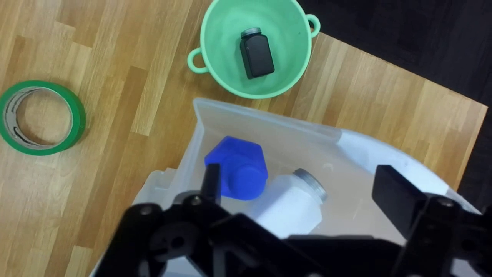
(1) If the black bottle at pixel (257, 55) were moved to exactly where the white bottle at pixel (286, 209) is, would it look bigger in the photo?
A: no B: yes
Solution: B
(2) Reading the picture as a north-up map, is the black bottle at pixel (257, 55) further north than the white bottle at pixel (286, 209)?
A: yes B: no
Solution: A
